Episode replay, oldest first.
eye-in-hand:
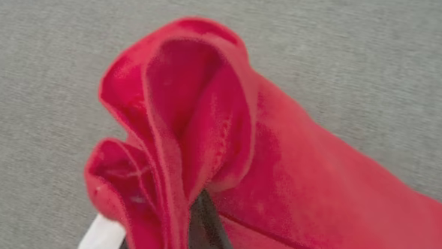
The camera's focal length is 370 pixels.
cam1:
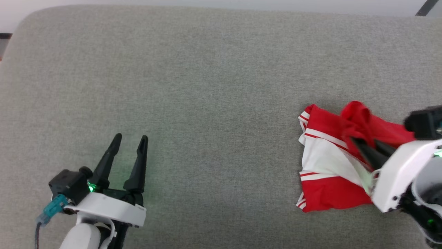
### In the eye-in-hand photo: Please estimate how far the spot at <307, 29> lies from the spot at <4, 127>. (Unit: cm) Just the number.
19.6

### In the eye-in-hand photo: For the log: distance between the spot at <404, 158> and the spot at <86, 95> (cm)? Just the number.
17.9

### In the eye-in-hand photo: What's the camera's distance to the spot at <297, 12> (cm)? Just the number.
23.5

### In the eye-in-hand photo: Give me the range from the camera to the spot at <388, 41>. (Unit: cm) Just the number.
22.2

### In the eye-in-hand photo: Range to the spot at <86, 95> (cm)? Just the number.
22.2

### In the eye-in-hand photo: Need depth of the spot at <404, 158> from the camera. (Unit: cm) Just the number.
19.4

